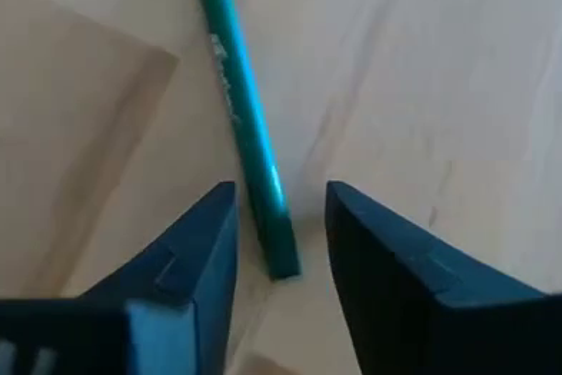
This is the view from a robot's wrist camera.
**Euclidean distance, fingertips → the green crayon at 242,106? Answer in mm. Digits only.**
24

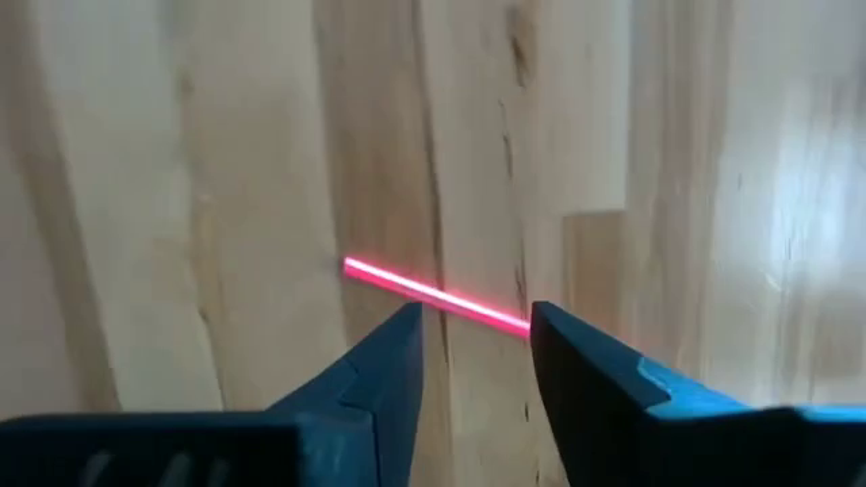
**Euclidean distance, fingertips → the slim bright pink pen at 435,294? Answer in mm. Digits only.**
86

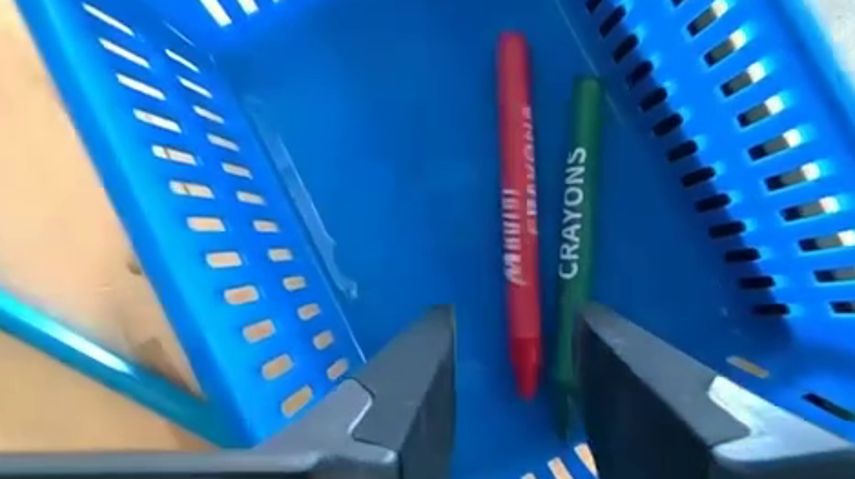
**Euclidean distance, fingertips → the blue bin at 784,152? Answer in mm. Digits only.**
59

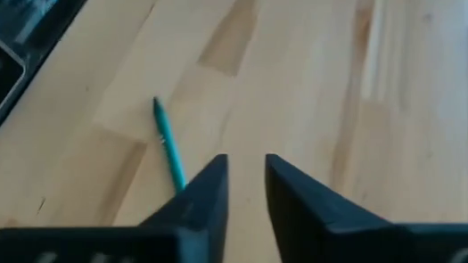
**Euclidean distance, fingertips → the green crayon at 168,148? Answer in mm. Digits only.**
90

